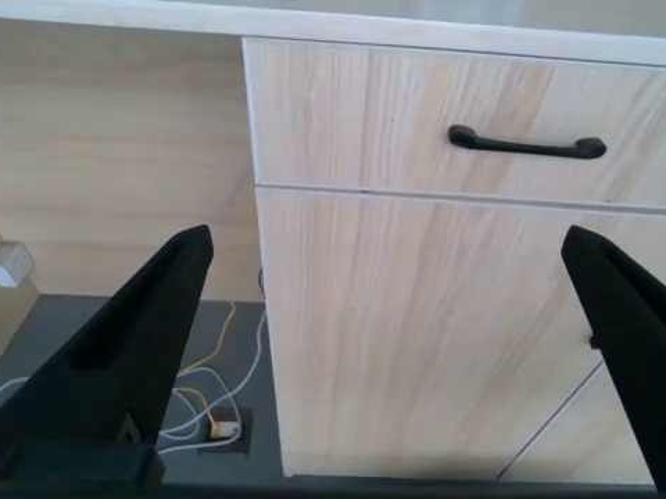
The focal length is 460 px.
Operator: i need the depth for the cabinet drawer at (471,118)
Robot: Roughly 12.3 in from the viewpoint.
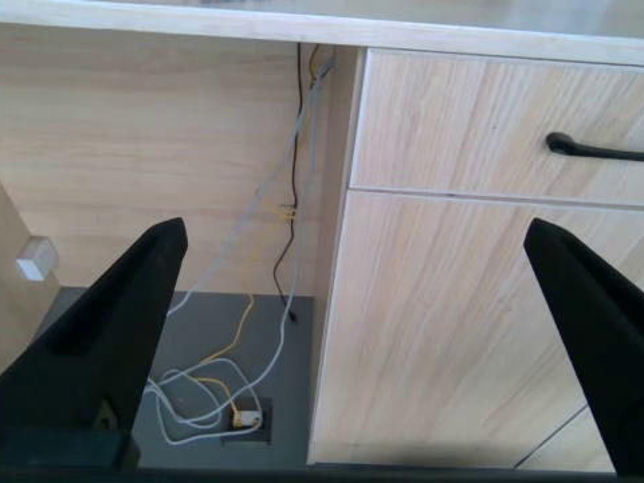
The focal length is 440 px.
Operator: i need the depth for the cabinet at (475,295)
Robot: Roughly 18.6 in from the viewpoint.
